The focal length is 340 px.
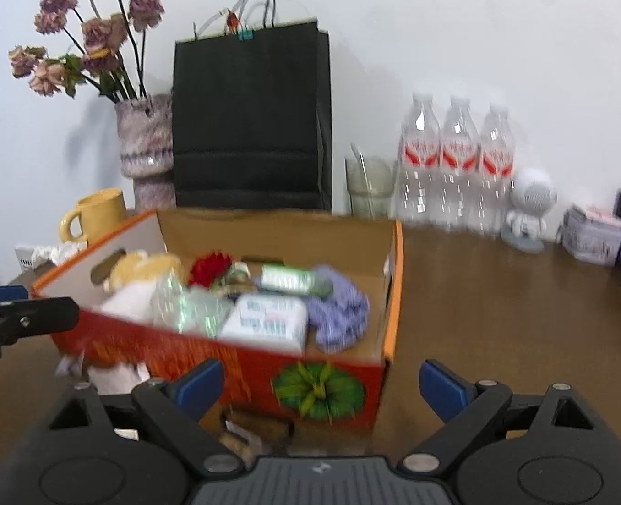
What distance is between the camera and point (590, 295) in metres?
0.35

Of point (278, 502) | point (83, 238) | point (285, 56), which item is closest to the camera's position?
point (278, 502)

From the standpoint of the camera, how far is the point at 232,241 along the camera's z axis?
1.419 feet

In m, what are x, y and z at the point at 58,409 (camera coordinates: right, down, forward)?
(-0.066, 0.039, 0.063)

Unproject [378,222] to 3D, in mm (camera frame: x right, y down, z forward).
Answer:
(75, -34, 375)

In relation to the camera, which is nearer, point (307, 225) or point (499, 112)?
point (307, 225)

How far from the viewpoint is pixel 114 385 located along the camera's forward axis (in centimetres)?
19.2

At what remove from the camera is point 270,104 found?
46.5 cm

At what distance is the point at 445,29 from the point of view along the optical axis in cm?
44.3

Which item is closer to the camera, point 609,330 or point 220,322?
point 220,322

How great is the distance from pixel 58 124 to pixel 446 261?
997 mm

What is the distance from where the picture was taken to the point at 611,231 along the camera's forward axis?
0.42 meters

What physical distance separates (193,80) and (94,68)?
0.18 metres

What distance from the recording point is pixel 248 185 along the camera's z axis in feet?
1.72

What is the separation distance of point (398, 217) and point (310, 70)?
0.921ft

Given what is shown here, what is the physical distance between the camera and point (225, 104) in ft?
1.58

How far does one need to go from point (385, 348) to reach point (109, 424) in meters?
0.15

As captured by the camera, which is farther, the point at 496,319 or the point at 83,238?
the point at 83,238

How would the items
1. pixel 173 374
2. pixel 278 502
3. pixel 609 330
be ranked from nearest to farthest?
pixel 278 502, pixel 173 374, pixel 609 330

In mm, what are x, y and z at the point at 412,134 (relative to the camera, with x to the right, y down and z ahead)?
(156, -187, 494)

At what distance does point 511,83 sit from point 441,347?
46.3 centimetres

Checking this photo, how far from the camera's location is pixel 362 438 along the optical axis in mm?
202

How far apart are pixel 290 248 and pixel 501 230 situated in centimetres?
37.3
